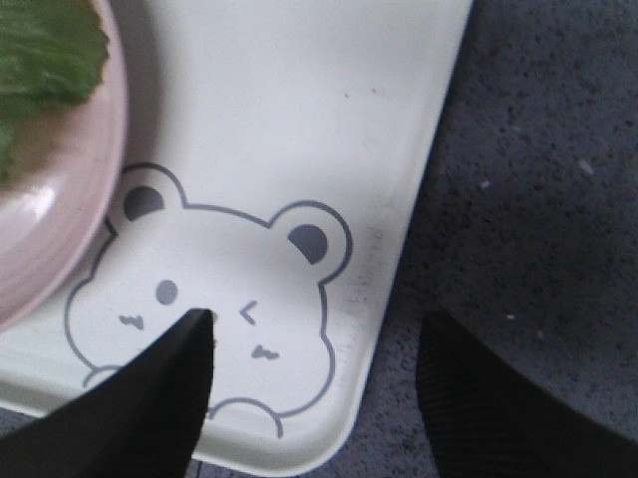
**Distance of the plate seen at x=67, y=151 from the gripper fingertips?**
About 0.135 metres

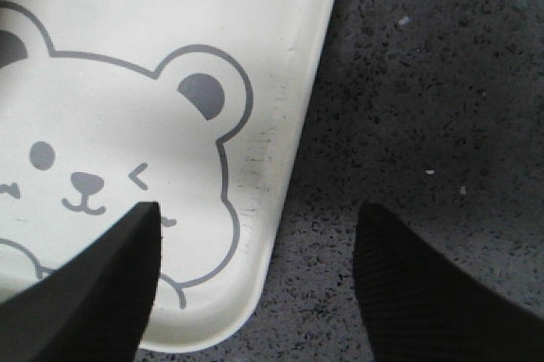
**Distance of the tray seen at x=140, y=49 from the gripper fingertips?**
About 0.077 metres

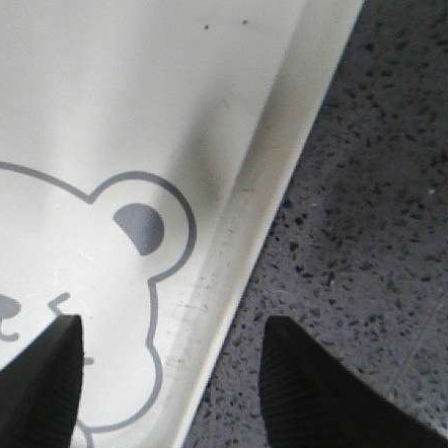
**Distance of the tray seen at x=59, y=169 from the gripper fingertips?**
About 0.069 metres

